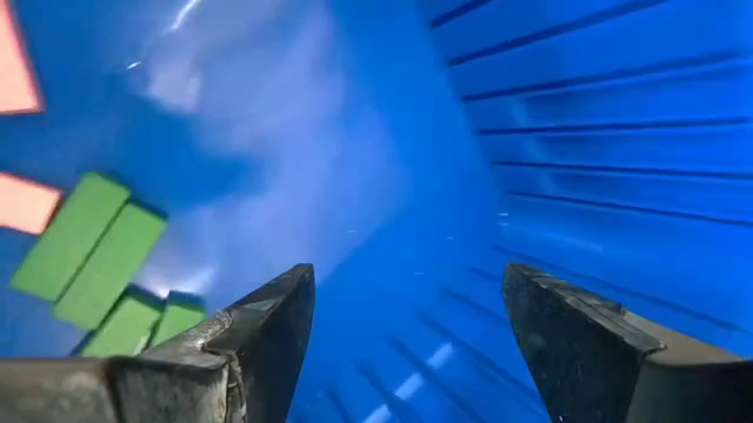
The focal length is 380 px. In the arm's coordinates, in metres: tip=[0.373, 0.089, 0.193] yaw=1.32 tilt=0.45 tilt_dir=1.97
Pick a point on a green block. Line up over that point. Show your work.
Green block: at (45, 272)
Spot straight below the gripper: (303, 221)
Gap right in the image ≈ -0.147 m
Gap up in the image ≈ -0.020 m
Image right, in the arm's axes = (cos(yaw), sin(yaw)) = (cos(1.32), sin(1.32)) = (0.248, 0.969)
Image up, in the arm's axes = (-sin(yaw), cos(yaw)) = (-0.969, 0.248)
Move = gap right * image right + gap up * image up = -0.147 * (0.248, 0.969) + (-0.020) * (-0.969, 0.248) = (-0.017, -0.147) m
Goal = tip + move = (0.373, 0.089) + (-0.017, -0.147) = (0.356, -0.058) m
Distance to move = sqrt((-0.017)^2 + (-0.147)^2) = 0.148 m
Already lined up (within 0.02 m)? 0.148 >= 0.02, so no
